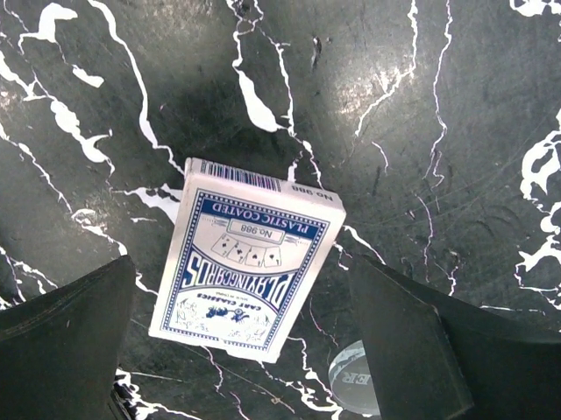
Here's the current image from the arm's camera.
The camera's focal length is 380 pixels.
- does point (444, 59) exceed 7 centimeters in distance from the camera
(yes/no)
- Yes.
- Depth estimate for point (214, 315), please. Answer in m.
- 0.176 meters.
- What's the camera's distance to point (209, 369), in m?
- 0.223 meters.
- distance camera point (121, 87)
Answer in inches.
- 5.5 inches.
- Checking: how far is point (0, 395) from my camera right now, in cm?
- 6.2 centimeters.
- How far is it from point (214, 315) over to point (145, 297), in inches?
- 1.6 inches.
